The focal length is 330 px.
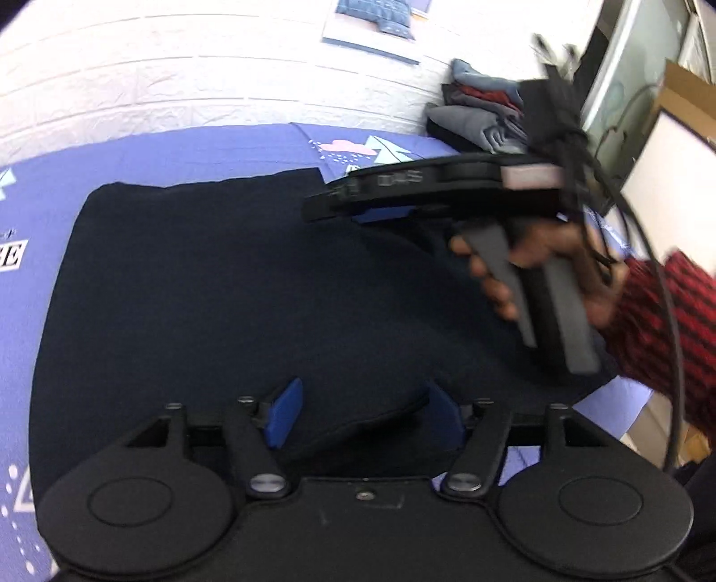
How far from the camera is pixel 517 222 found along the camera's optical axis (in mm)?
157

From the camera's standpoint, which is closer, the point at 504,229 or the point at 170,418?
the point at 170,418

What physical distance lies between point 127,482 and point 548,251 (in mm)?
188

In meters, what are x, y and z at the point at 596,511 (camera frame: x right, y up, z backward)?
(0.044, -0.038, -0.043)

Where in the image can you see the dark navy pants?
[233,286]

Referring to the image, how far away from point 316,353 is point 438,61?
25.45 inches

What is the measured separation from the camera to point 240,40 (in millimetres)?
355

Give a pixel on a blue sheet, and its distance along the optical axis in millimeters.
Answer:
[188, 151], 327 millimeters

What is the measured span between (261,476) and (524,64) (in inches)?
36.19

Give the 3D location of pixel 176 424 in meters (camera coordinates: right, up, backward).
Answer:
(-0.054, -0.033, -0.080)

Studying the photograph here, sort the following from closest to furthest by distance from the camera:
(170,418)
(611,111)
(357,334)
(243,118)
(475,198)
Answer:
(170,418) < (475,198) < (357,334) < (243,118) < (611,111)

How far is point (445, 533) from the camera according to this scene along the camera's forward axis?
0.153 feet

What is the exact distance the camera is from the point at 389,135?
526 millimetres

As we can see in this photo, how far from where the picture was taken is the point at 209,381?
0.432 feet

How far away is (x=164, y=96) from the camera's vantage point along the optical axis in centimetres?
36.3

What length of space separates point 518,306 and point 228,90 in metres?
0.516

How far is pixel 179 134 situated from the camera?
0.363 m

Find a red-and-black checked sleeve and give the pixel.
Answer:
[662, 323]

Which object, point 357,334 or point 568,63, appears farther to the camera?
point 568,63

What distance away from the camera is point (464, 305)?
20.8 cm

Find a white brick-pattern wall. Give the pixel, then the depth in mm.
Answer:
[178, 72], 346 mm
